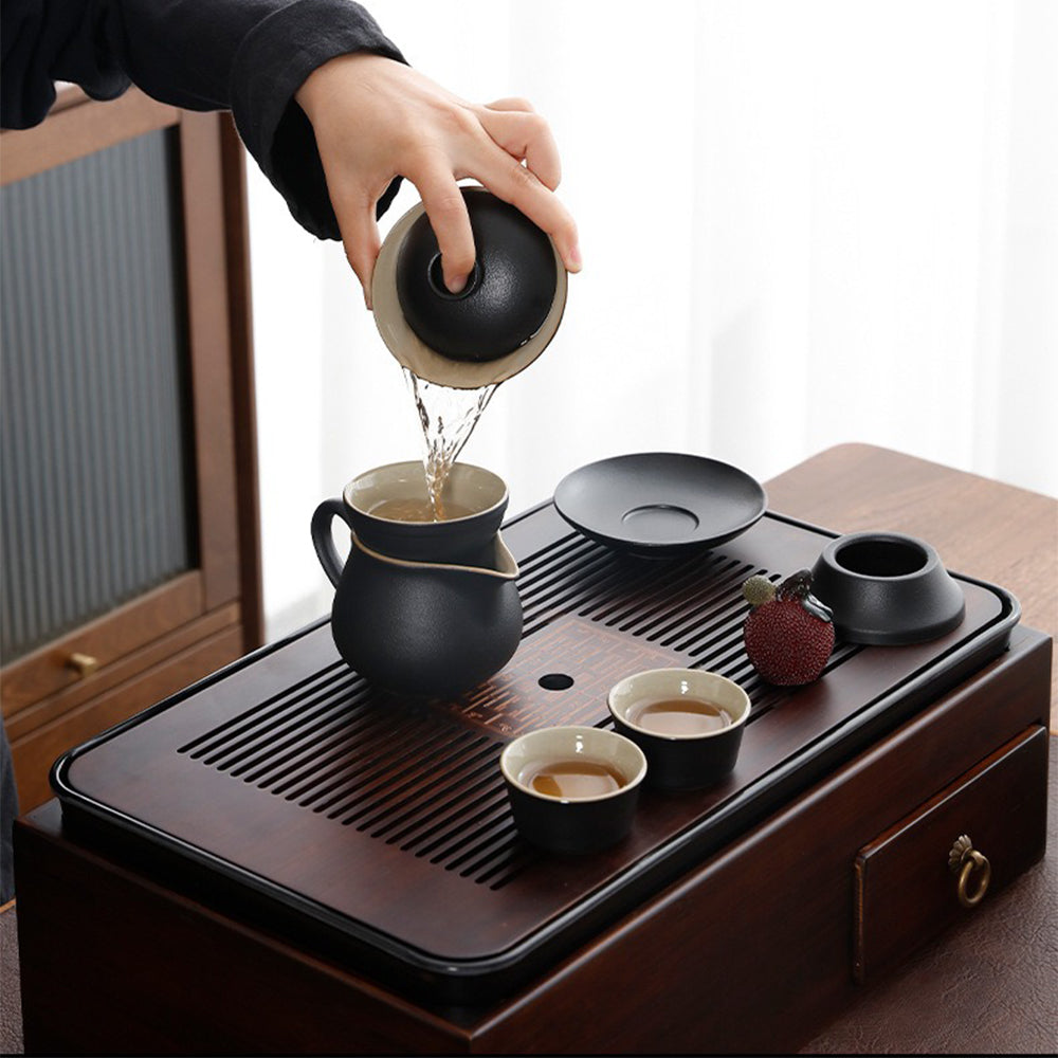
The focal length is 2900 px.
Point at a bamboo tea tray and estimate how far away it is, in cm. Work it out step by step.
Position in the image: (430, 778)
Edges: (74, 822), (1015, 622)
Apparent size = √((1015 - 74)² + (822 - 622)²) = 962 px
True size ≈ 43.6 cm
Distance from the camera = focal length × true size / apparent size = 2900 × 43.6 / 962 = 131.4 cm
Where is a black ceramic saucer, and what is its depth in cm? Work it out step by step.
Position in the image: (660, 503)
Edges: (554, 500), (766, 503)
Apparent size = √((766 - 554)² + (503 - 500)²) = 212 px
True size ≈ 11.4 cm
Distance from the camera = focal length × true size / apparent size = 2900 × 11.4 / 212 = 155.9 cm
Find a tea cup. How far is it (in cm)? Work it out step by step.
Position in the image: (572, 786)
Edges: (504, 779), (638, 794)
Apparent size = √((638 - 504)² + (794 - 779)²) = 135 px
True size ≈ 5.9 cm
Distance from the camera = focal length × true size / apparent size = 2900 × 5.9 / 135 = 126.7 cm
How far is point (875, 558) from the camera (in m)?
1.467
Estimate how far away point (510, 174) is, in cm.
130.4
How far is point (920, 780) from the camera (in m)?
1.374
